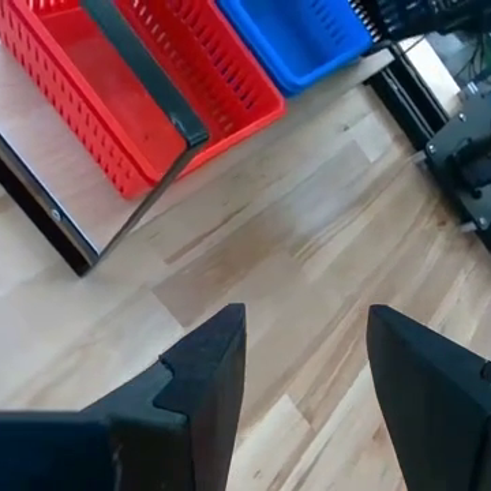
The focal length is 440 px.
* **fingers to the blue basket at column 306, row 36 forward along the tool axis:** 32.5 centimetres.
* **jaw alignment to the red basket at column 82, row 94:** 10.6 centimetres left / 5.3 centimetres up.
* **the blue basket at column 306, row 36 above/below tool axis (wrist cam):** 9.9 centimetres up.
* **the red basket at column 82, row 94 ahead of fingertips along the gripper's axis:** 13.5 centimetres.
